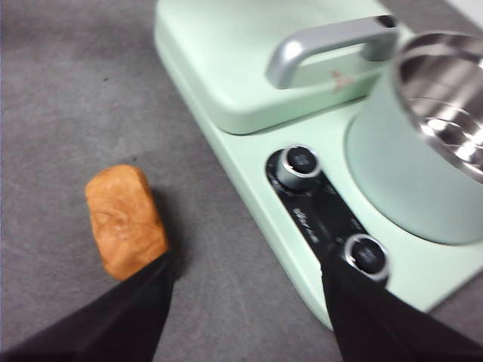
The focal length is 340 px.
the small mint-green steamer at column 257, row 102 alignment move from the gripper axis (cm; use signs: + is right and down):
[0.8, -3.1]
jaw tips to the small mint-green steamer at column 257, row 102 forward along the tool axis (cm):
17.8
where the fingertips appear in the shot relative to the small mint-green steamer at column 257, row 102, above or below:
below
